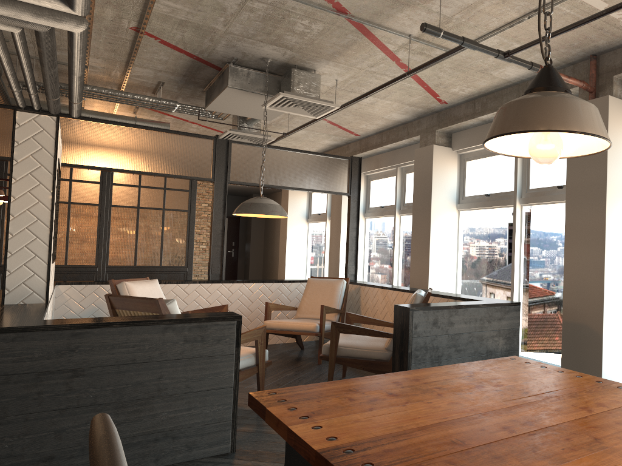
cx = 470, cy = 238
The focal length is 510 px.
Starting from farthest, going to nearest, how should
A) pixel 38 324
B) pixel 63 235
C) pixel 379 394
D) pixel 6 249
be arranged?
1. pixel 63 235
2. pixel 6 249
3. pixel 38 324
4. pixel 379 394

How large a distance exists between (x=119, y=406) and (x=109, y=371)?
0.20 metres

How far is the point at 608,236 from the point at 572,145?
2.98 metres

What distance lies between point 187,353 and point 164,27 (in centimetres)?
299

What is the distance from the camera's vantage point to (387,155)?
8.26 metres

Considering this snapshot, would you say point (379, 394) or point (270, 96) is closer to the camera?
point (379, 394)

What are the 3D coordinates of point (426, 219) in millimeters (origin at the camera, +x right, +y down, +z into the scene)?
(-598, -248, 6680)

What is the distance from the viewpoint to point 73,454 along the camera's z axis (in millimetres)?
2590

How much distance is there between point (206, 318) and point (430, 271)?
12.3ft

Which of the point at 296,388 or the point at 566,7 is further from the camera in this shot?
the point at 566,7

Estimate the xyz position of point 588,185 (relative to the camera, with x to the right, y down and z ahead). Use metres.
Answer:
(1.05, -0.47, 4.53)

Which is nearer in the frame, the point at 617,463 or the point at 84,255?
the point at 617,463

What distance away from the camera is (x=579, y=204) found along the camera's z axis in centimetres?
460

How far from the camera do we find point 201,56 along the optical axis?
4933 millimetres

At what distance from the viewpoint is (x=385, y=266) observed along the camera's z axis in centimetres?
849

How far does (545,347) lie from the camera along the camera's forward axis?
5582 mm

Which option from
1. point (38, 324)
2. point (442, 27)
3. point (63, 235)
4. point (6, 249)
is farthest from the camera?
point (63, 235)

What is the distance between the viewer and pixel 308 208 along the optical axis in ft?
37.1

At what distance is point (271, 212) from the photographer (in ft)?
15.6

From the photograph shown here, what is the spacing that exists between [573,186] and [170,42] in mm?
3929

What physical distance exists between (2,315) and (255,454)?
1.58 meters

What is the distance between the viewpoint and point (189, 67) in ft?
17.2

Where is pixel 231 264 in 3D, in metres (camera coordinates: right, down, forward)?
(-6.51, 0.71, 13.71)
